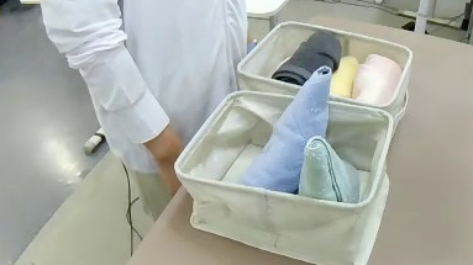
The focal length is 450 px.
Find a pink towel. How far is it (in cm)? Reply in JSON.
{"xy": [378, 78], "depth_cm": 80.8}
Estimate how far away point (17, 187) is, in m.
1.953
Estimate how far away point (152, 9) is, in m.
0.674
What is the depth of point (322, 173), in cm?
54.8
